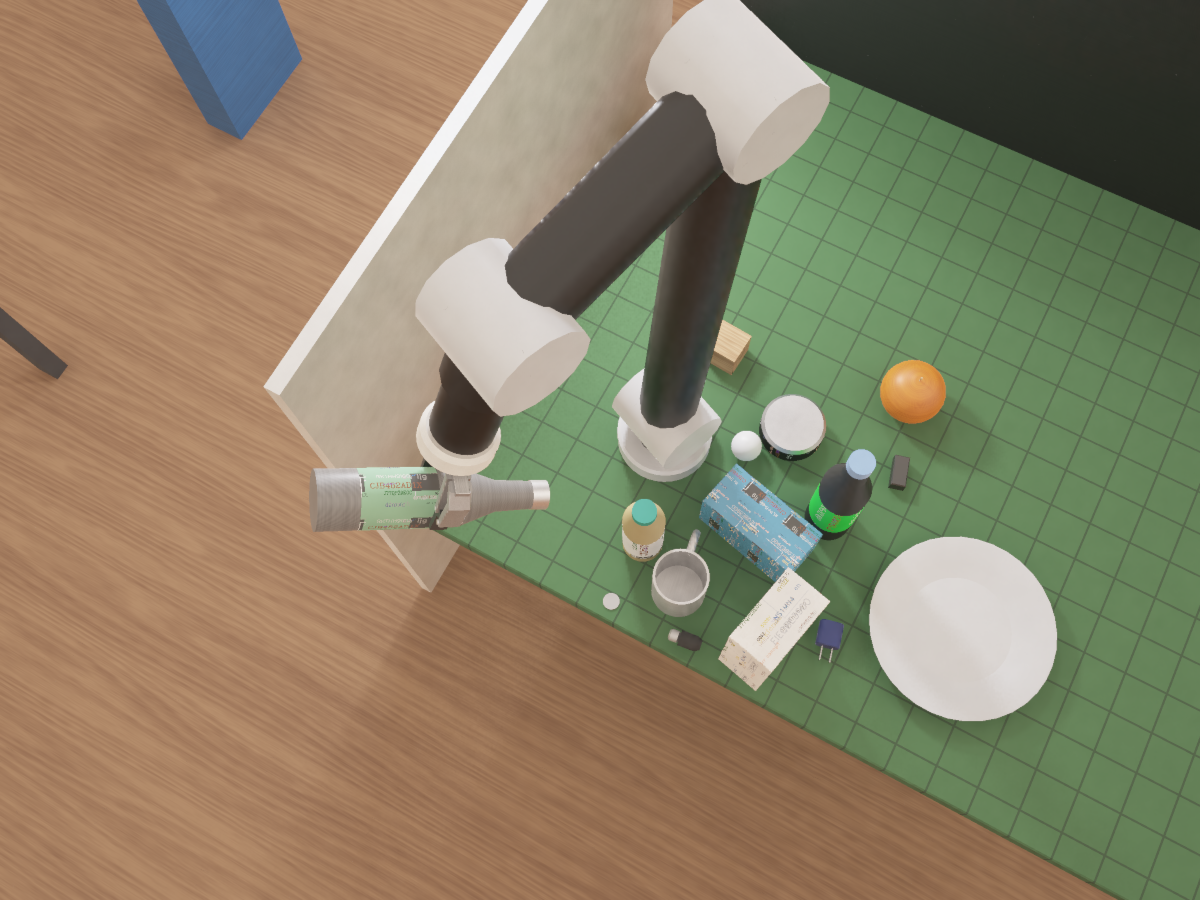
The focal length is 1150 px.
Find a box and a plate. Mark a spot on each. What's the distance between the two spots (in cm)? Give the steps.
Box: at (758, 524), depth ≈ 140.9 cm
Plate: at (963, 628), depth ≈ 143.8 cm
Gap in the image plane ≈ 29.3 cm
Depth gap = 143.8 - 140.9 = 2.9 cm
Distance = sqrt(gap in the image plane^2 + depth gap^2) = sqrt(29.3^2 + 2.9^2) = 29.4 cm
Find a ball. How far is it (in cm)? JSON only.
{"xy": [746, 445], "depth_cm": 148.6}
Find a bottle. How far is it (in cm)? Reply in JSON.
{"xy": [643, 530], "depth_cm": 136.7}
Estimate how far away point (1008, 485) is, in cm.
150.2
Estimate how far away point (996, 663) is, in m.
1.423
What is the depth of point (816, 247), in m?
1.622
